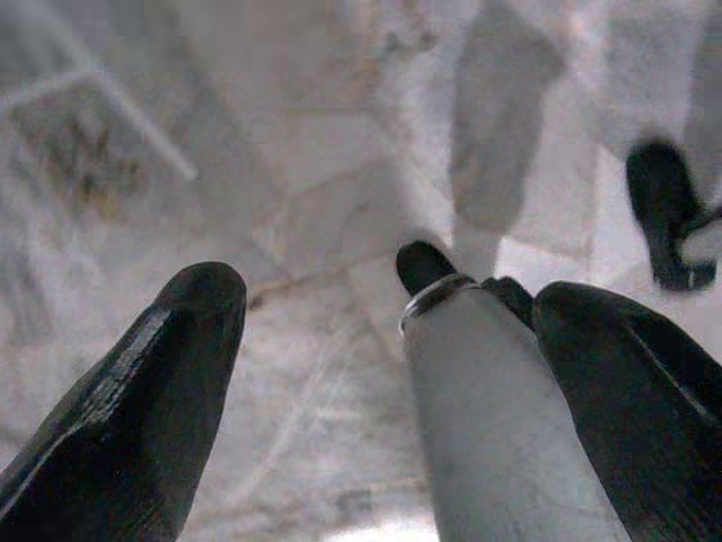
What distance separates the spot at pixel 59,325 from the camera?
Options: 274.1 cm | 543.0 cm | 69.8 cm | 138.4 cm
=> 69.8 cm
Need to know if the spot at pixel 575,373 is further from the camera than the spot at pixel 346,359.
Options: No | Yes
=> No
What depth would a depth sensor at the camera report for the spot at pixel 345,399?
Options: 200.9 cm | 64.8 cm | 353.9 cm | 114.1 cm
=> 64.8 cm
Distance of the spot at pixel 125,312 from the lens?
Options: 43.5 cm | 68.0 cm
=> 68.0 cm
